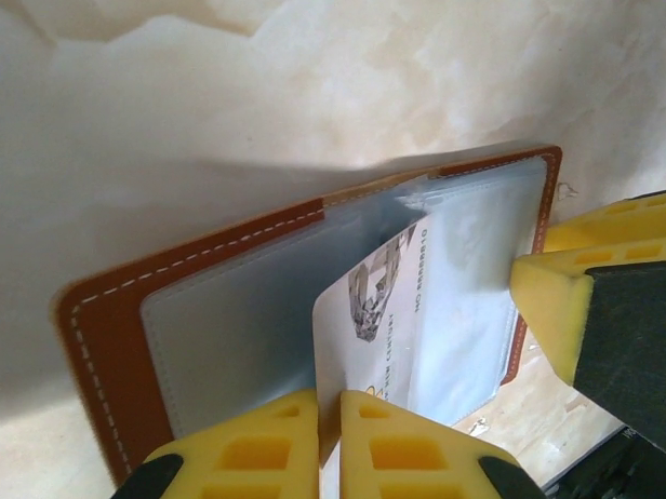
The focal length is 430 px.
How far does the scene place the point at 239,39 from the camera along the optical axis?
83 mm

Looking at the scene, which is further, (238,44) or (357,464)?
(238,44)

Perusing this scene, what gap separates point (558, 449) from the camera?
10.81 inches

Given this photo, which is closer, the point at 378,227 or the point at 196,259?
the point at 196,259

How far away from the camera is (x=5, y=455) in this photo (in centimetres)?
8.7

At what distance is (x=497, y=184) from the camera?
12.8 cm

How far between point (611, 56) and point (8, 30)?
0.575ft

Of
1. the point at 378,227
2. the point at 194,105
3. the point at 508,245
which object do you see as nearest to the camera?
the point at 194,105

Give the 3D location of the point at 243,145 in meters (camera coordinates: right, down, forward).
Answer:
(-0.019, -0.022, 0.091)

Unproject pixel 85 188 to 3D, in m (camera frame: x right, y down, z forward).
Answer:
(-0.046, -0.011, 0.078)

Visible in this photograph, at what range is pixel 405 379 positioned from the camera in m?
0.126

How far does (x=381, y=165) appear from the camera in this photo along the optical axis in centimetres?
11.3

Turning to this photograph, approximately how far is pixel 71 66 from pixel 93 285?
40mm

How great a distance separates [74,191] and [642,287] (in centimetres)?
12.7

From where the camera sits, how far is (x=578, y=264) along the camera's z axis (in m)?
0.121

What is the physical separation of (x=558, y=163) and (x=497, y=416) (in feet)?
0.412

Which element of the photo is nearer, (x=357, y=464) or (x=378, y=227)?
(x=357, y=464)

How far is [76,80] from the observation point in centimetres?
7.1

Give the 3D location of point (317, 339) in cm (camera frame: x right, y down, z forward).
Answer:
(-0.3, 1.8, 8.5)

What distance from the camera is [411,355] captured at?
0.125 meters

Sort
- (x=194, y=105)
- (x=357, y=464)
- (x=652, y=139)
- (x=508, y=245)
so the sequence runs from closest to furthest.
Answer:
(x=357, y=464) → (x=194, y=105) → (x=508, y=245) → (x=652, y=139)

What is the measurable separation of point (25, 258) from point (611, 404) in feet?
0.475

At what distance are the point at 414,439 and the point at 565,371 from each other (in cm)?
7.5
